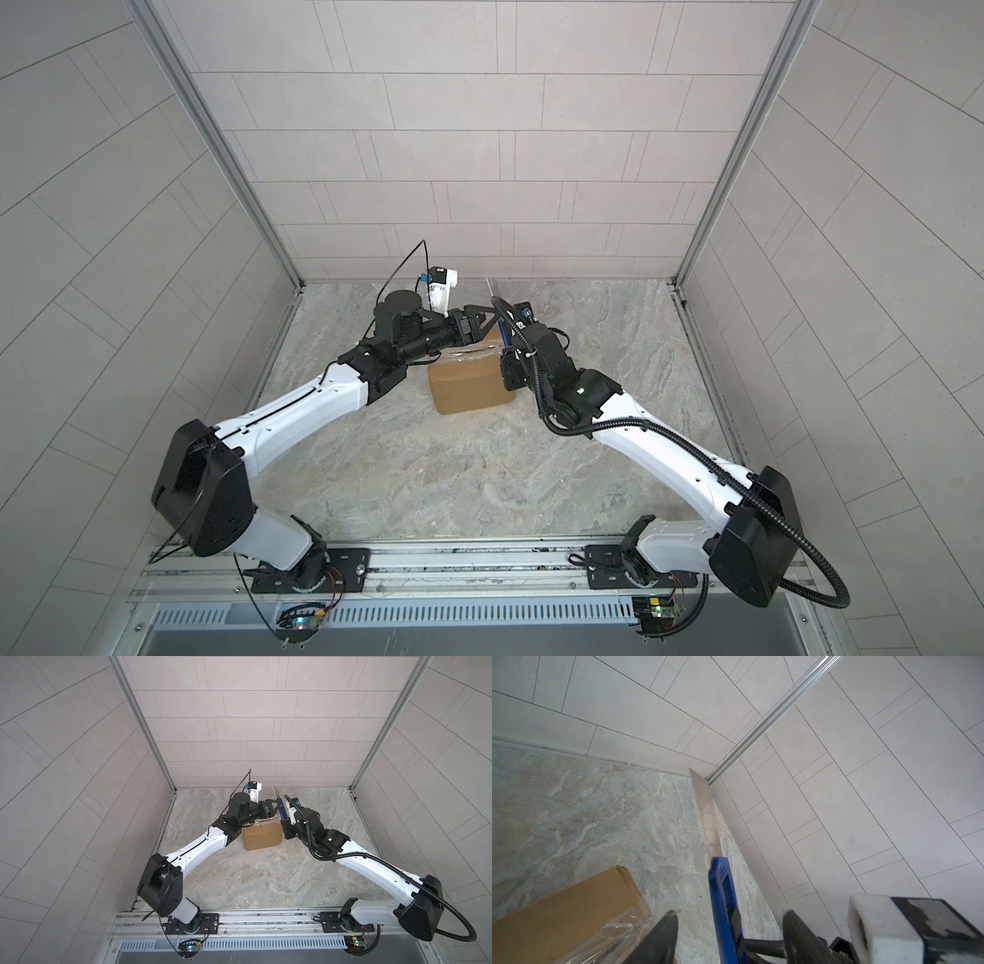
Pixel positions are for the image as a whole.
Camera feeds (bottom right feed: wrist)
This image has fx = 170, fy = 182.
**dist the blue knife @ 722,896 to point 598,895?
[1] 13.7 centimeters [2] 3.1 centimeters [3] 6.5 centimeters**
1

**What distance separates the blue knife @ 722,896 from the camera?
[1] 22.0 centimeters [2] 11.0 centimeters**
2

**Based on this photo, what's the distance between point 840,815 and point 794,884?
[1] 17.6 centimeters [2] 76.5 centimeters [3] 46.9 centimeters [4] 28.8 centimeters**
4

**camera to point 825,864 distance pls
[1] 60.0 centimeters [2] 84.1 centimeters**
1

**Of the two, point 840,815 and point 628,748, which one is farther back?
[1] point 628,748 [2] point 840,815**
2

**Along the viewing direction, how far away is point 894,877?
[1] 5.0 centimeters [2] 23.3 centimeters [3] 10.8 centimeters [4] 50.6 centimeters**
4

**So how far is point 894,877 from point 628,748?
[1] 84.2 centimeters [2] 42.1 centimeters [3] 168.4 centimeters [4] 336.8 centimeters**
1

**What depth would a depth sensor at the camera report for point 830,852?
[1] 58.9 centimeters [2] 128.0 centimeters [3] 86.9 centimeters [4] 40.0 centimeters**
1

